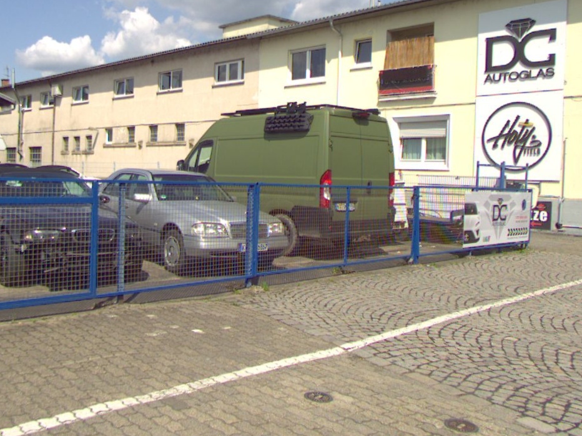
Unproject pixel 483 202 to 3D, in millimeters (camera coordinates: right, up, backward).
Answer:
(3526, 307, -12430)

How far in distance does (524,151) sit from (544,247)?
238 inches

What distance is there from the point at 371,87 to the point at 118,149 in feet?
53.2

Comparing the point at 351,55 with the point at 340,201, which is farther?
the point at 351,55

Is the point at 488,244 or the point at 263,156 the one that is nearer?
the point at 263,156

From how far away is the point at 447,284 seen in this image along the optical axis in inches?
346

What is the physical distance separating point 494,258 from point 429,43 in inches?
444

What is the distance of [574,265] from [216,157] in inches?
258

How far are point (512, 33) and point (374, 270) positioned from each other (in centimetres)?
1286

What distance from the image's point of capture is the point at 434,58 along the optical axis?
2126 centimetres

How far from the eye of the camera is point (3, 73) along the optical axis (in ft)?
173

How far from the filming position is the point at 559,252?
45.1 feet

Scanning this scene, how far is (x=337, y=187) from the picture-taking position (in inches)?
354

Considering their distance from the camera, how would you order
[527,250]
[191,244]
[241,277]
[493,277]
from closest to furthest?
[191,244] < [241,277] < [493,277] < [527,250]

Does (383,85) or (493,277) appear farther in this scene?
(383,85)

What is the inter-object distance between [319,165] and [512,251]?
17.2ft

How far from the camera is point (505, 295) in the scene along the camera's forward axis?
8.29m

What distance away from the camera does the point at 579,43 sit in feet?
61.7

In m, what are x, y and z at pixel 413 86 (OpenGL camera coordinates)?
(4.05, 4.33, -21.84)

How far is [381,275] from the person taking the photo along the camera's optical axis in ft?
30.6

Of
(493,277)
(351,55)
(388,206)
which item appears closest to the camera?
(493,277)

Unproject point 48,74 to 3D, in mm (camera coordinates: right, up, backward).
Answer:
(-15517, 8837, -37527)

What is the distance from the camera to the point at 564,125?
62.6 feet
